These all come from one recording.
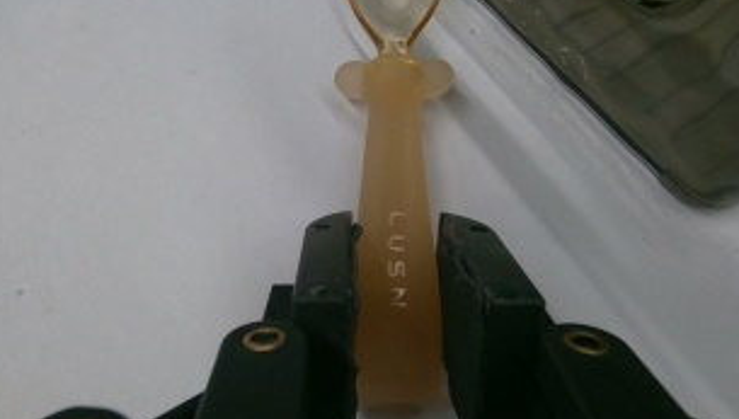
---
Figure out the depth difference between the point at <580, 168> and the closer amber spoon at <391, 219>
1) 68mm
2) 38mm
2
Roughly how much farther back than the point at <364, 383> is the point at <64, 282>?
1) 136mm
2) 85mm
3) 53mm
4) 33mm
4
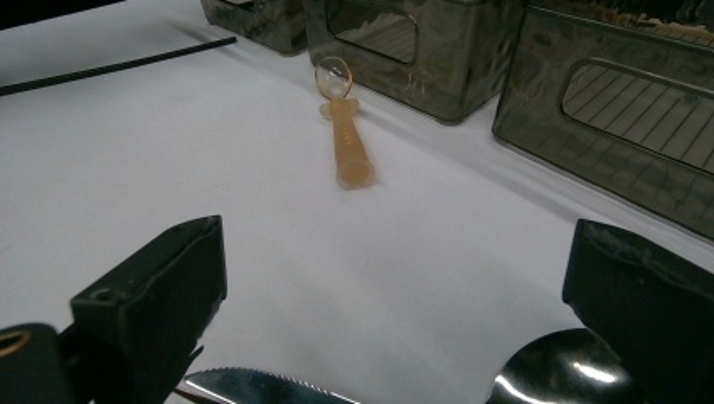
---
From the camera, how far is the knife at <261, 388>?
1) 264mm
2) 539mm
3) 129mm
3
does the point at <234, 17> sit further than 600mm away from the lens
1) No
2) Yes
1
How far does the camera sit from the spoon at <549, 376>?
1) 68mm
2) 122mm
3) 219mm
2
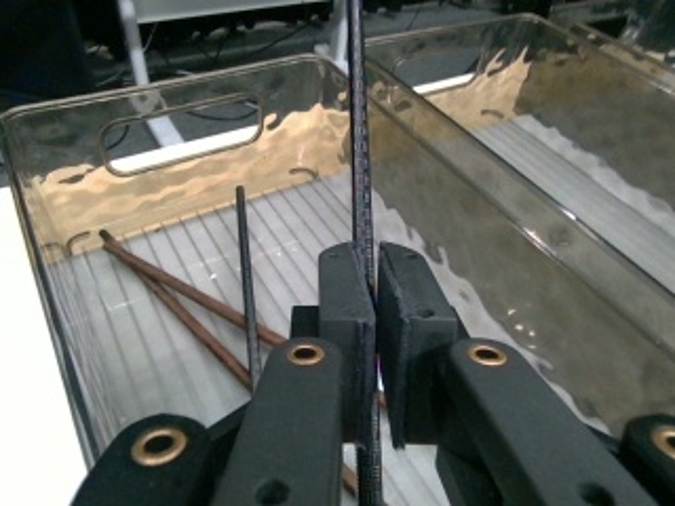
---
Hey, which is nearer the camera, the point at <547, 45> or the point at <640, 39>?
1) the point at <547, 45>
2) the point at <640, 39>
1
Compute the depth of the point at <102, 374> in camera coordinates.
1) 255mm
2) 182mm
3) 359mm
2
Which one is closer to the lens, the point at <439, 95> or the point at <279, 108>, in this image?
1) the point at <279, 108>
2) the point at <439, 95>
1
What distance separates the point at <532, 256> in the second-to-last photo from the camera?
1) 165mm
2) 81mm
1
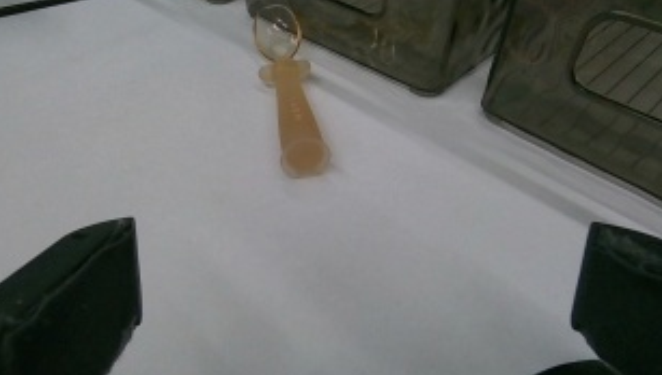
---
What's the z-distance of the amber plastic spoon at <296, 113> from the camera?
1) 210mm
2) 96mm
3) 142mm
1
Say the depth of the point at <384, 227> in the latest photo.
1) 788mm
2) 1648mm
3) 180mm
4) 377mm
3
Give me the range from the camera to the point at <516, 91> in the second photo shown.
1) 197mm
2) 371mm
1
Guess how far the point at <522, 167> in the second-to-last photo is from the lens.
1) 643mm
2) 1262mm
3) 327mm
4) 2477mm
3
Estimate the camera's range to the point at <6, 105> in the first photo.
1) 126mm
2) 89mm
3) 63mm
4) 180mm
1
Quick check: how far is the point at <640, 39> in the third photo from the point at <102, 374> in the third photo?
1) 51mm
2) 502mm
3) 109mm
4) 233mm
2
